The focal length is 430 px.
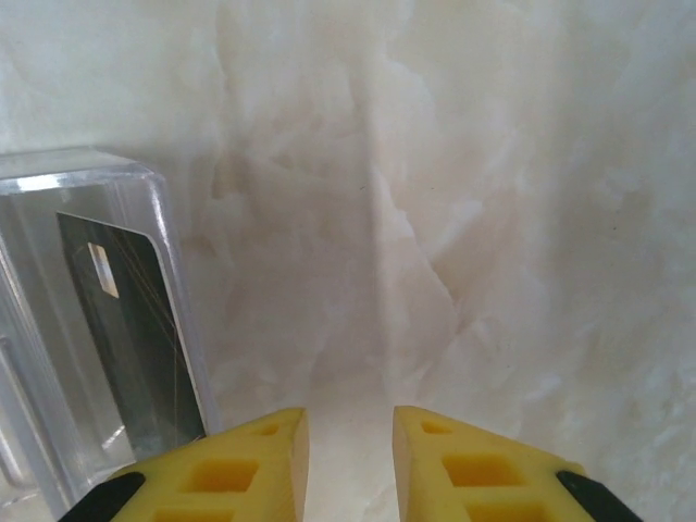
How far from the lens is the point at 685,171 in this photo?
0.516 ft

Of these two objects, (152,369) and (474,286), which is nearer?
(152,369)

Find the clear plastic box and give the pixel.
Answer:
(164, 218)

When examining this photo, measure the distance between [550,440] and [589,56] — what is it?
0.510ft

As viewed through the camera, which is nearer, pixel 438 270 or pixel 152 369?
pixel 152 369

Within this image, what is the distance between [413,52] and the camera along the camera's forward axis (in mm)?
124

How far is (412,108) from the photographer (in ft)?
0.424

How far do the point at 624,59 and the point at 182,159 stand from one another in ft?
0.470

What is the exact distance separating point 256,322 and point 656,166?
0.153 meters

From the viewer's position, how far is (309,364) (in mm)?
151

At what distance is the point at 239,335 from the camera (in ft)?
0.465

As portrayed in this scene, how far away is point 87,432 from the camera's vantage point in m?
0.139

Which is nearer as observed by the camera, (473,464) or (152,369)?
(473,464)

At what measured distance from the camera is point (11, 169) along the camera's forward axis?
0.106 m

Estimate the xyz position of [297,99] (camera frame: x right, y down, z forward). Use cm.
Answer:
(-1.4, -4.7, 12.2)

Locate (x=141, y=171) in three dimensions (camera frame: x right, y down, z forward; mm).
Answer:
(-55, -25, 114)

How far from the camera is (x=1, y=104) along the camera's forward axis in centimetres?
10.7

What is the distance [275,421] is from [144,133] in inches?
3.37

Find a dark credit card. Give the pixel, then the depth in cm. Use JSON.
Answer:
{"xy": [132, 327], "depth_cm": 12.1}
